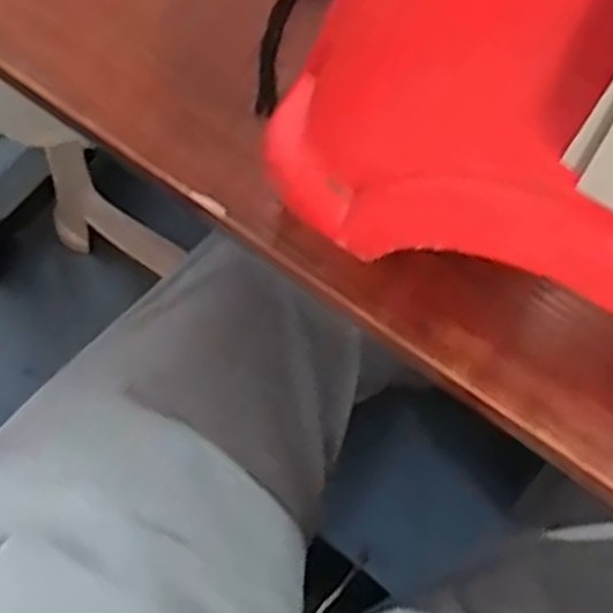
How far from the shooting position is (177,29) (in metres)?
0.361

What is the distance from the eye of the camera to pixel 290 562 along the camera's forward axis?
0.483 metres

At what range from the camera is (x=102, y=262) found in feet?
3.595

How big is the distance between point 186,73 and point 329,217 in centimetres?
9.5

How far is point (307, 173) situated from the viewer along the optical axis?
0.321 meters

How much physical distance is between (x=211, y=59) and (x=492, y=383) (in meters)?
0.174

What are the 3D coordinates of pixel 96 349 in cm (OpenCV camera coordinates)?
(-12.8, 2.4, 53.9)

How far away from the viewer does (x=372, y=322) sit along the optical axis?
1.038 ft

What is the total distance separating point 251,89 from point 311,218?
0.069 meters

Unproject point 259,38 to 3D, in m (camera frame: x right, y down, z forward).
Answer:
(-0.020, -0.114, 0.355)

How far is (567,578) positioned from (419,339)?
0.275 m

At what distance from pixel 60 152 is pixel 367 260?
79.1cm

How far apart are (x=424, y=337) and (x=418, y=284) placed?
0.022m

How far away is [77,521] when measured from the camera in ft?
1.434

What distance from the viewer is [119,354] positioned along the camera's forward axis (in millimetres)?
519

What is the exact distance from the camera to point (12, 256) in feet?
3.486

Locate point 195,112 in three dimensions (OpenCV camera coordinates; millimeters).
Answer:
(-45, -80, 347)

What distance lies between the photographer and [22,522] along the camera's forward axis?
428 mm
